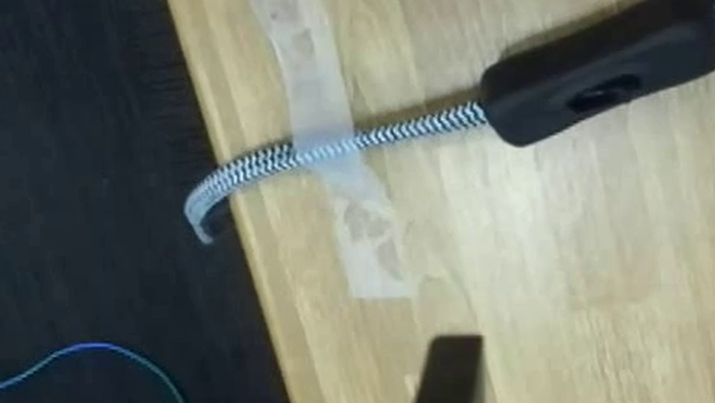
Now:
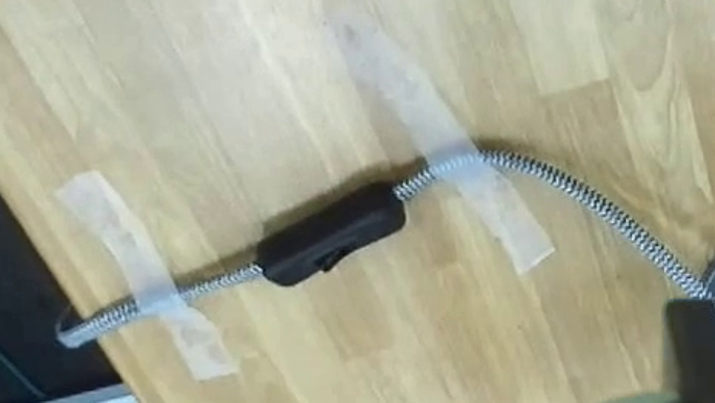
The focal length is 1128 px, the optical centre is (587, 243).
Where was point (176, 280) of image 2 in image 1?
[356, 120]
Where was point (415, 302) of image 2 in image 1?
[704, 225]
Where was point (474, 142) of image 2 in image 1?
out of view
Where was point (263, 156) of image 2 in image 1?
out of view
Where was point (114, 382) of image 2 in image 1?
out of view
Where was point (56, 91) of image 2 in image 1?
out of view
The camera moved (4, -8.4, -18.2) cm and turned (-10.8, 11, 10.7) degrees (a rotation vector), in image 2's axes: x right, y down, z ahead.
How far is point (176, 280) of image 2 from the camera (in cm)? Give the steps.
Same point in image 1: (356, 120)
Lens distortion: small
With the camera's turn undone = (356, 120) rotated by (10.8, -11, -10.7) degrees = (63, -45)
Disparity in y = -45 − 280 = -325 px
Pixels from centre = -45 − 243 = -288 px
Depth = (focal length × move down − pixels from centre × move ahead) / disparity = (1128 × (-8.4) − (-288) × (-18.2)) / (-325) = (-9475.2 − 5241.6) / (-325) = -14716.8 / (-325) = 45.3 cm
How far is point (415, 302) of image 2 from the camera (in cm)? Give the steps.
Same point in image 1: (704, 225)
Lens distortion: small
With the camera's turn undone = (704, 225) rotated by (10.8, -11, -10.7) degrees = (462, 8)
Disparity in y = 8 − 302 = -294 px
Pixels from centre = 8 − 243 = -235 px
Depth = (focal length × move down − pixels from centre × move ahead) / disparity = (1128 × (-8.4) − (-235) × (-18.2)) / (-294) = (-9475.2 − 4277) / (-294) = -13752.2 / (-294) = 46.8 cm
